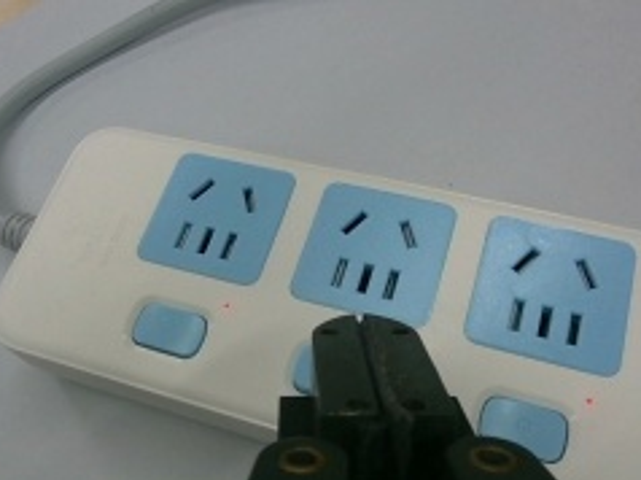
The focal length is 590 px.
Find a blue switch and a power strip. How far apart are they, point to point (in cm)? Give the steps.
Blue switch: at (515, 422), depth ≈ 12.5 cm
Power strip: at (203, 249), depth ≈ 14.9 cm
Offset in the image plane ≈ 8.2 cm
Depth offset = 14.9 − 12.5 = 2.4 cm
Straight-line distance = √(offset in the image plane² + depth offset²) = √(8.2² + 2.4²) = 8.5 cm
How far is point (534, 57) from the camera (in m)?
0.201
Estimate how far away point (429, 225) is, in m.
0.144
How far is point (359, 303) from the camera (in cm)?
13.9
